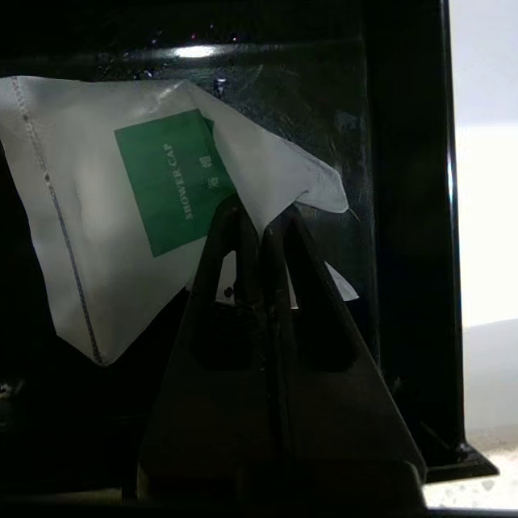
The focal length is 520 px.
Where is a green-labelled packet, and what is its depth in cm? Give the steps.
Position in the image: (181, 184)
Opposite edges: (161, 119), (198, 238)
Size in pixels = √((198 − 161)² + (238 − 119)²) = 125 px
True size ≈ 3.3 cm
Depth = focal length × true size ÷ size in pixels = 520 × 3.3 ÷ 125 = 13.7 cm
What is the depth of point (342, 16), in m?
0.147
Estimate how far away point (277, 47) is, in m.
0.146
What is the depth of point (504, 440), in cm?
17.4
